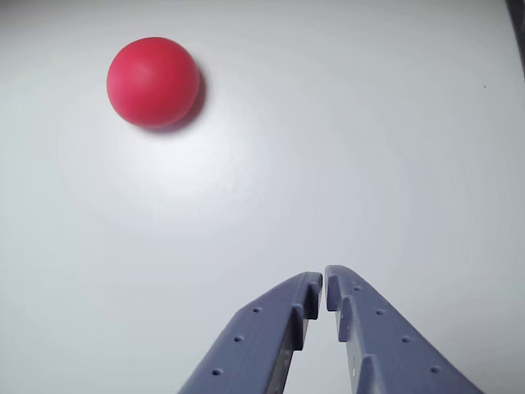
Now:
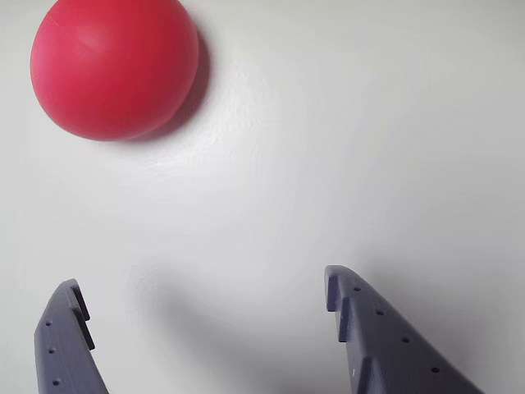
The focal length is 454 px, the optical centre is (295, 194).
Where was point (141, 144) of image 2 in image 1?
[168, 134]
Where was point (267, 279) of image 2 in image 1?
[246, 204]
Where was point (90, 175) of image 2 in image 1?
[138, 155]
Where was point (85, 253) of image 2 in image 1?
[135, 202]
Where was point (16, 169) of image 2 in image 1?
[86, 158]
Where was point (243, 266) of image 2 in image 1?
[232, 197]
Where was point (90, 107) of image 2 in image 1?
[146, 104]
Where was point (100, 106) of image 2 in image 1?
[151, 103]
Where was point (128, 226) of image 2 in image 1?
[162, 182]
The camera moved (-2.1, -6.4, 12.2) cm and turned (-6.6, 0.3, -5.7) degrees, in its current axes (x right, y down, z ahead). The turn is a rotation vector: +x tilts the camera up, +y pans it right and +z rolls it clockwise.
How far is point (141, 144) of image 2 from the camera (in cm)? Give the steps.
In image 1: (168, 134)
Lens distortion: too large to triangulate
Depth ~ 17.1 cm
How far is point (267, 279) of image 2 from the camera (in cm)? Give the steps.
In image 1: (246, 204)
Lens distortion: small
Without the rotation = (246, 204) rotated by (6.6, -0.3, 5.7) degrees = (245, 147)
Parallax in y = 147 - 279 = -132 px
Pixels from centre = 147 - 194 = -47 px
Depth = (focal length * move down - pixels from centre * move ahead) / parallax = (454 * (-6.4) - (-47) * 12.2) / (-132) = (-2905.6 - (-573.4)) / (-132) = -2332.2 / (-132) = 17.7 cm
